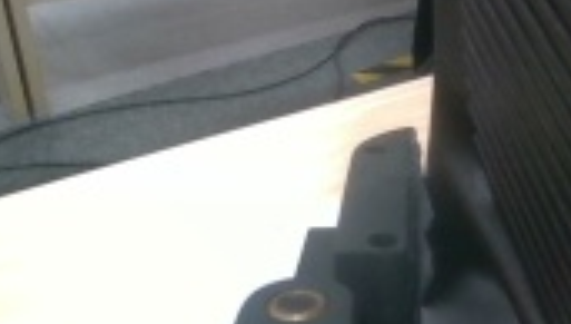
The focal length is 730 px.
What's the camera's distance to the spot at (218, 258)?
Close to 324 millimeters.

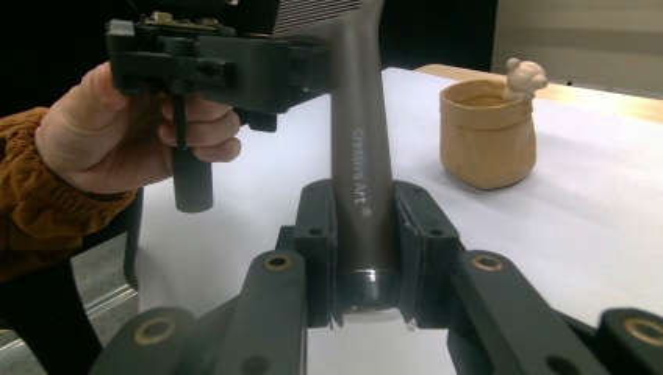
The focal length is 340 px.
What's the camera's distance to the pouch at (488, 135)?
Close to 280 millimeters.

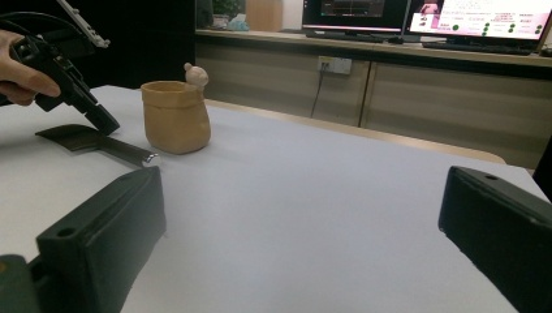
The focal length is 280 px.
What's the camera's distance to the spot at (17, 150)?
Close to 347 millimeters.

